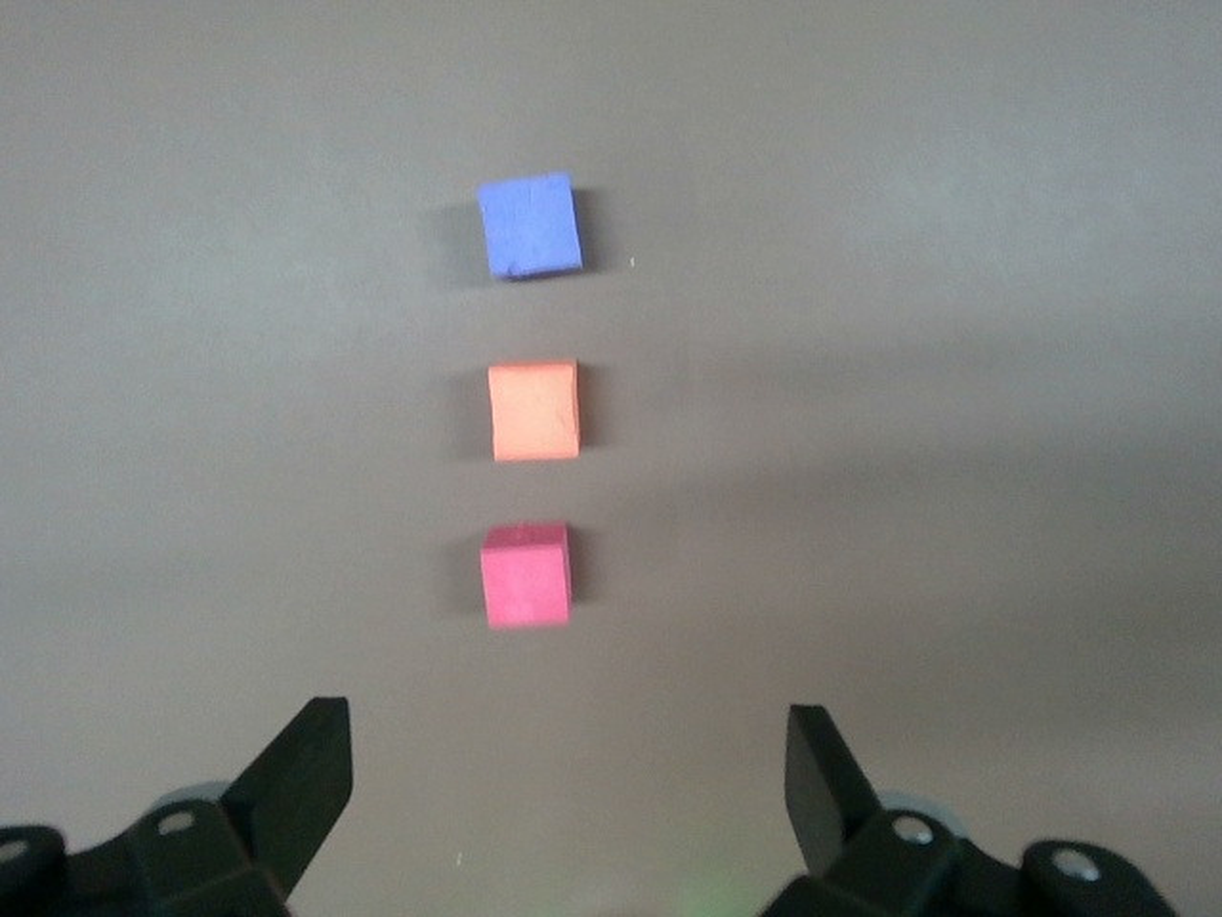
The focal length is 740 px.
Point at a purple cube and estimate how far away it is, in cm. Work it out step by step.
Location: (527, 211)
Opposite edges: (523, 177), (536, 274)
Size in the image = √((536 - 523)² + (274 - 177)²) = 98 px
Real size ≈ 6.2 cm
Distance from the camera = focal length · real size / size in the image = 740 · 6.2 / 98 = 46.8 cm
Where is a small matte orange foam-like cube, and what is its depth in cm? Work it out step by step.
Location: (537, 425)
Opposite edges: (532, 364), (537, 459)
Size in the image = √((537 - 532)² + (459 - 364)²) = 95 px
Real size ≈ 6.6 cm
Distance from the camera = focal length · real size / size in the image = 740 · 6.6 / 95 = 51.4 cm
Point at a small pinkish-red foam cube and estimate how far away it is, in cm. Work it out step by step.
Location: (524, 558)
Opposite edges: (523, 524), (528, 625)
Size in the image = √((528 - 523)² + (625 - 524)²) = 101 px
Real size ≈ 7.8 cm
Distance from the camera = focal length · real size / size in the image = 740 · 7.8 / 101 = 57.1 cm
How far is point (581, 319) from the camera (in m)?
0.559
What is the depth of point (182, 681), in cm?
60.8
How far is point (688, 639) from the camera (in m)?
0.613
